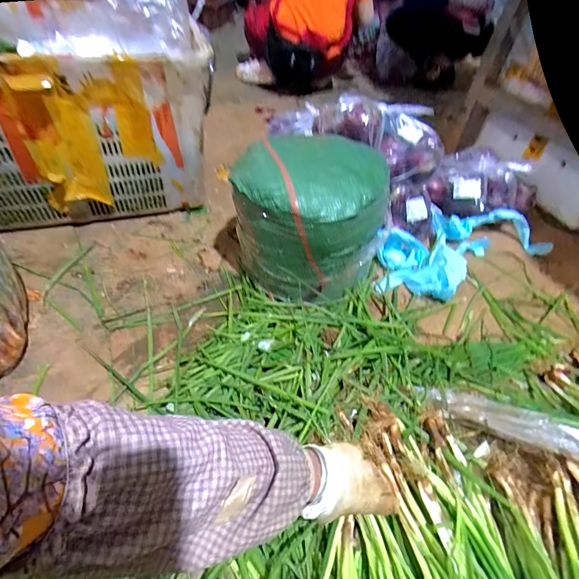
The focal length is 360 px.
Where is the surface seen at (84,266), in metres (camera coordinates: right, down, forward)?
(-0.441, -0.049, 0.764)

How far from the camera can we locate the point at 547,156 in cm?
103.2

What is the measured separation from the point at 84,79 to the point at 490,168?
0.981m

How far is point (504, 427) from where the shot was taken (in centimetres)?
53.1

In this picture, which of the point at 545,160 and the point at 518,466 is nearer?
the point at 518,466

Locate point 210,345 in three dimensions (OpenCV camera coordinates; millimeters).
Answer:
(-142, 101, 638)

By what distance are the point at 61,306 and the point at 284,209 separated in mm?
474

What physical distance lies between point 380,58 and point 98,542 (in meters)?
2.067

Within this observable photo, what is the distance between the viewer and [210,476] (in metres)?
0.267

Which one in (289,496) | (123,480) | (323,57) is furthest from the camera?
(323,57)

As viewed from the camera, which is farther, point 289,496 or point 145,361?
point 145,361

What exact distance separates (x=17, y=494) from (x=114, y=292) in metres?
0.610

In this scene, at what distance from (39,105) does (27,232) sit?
0.314 metres

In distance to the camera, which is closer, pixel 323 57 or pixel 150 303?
pixel 150 303

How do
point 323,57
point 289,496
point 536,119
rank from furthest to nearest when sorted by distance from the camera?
1. point 323,57
2. point 536,119
3. point 289,496

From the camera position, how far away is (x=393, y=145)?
804 mm

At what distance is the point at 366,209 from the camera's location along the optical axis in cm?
60.7

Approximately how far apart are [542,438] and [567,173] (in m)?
0.852

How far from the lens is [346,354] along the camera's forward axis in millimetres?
591

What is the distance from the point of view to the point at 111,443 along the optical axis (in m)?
0.223

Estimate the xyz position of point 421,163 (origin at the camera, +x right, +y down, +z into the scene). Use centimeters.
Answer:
(29.5, -28.1, 79.4)

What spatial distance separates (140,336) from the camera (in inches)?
25.69

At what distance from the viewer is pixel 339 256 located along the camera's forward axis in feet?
2.142
